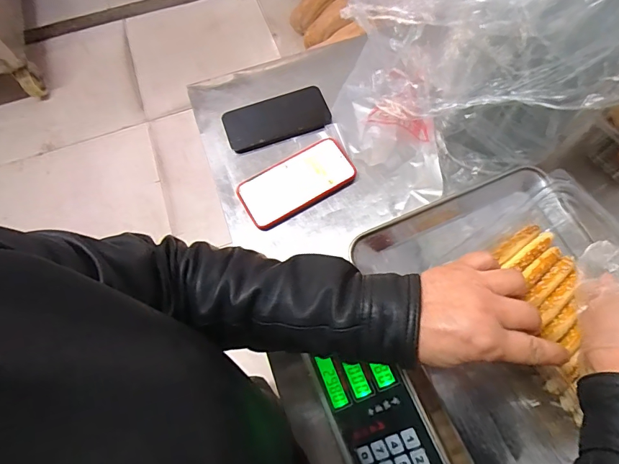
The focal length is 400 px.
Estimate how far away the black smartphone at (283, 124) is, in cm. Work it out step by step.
Edge pixels: (226, 135), (326, 104)
Real size across the line of sight ≈ 16.3 cm
Apparent size = sqrt((326 - 226)^2 + (135 - 104)^2) = 105 px
Distance from the camera = focal length * real size / apparent size = 400 * 16.3 / 105 = 62.1 cm
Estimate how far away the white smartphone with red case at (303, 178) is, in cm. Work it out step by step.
Edge pixels: (245, 212), (347, 155)
Real size across the line of sight ≈ 16.6 cm
Apparent size = sqrt((347 - 245)^2 + (212 - 155)^2) = 117 px
Distance from the camera = focal length * real size / apparent size = 400 * 16.6 / 117 = 56.8 cm
